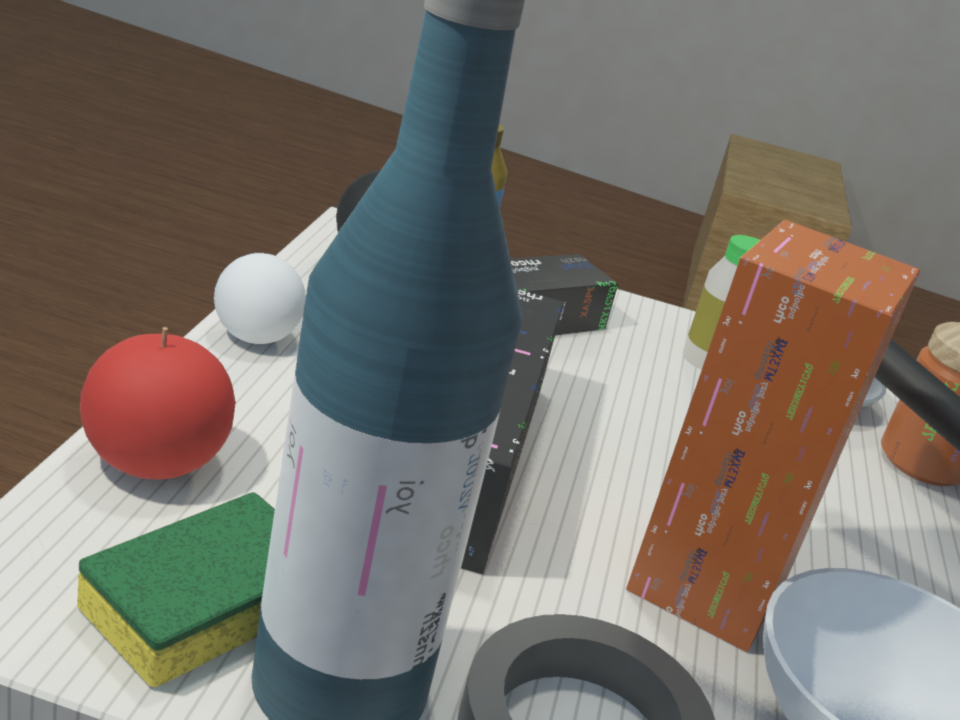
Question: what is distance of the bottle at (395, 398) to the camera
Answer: 367 mm

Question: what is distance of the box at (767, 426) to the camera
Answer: 502 mm

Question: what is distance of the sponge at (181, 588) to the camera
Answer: 469 mm

